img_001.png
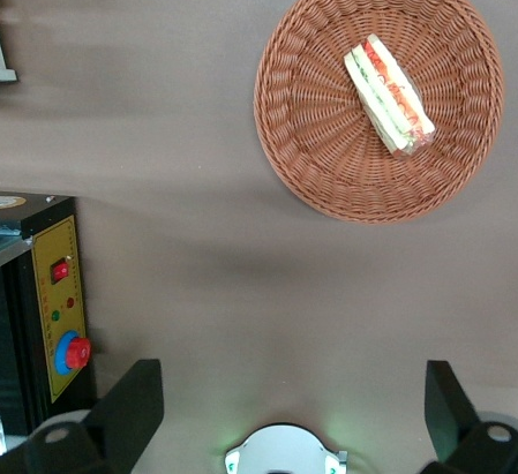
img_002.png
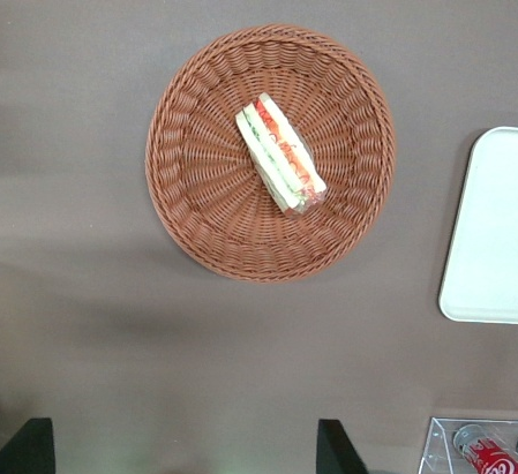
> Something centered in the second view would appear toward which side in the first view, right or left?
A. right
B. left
A. right
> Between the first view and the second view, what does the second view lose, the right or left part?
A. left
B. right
A. left
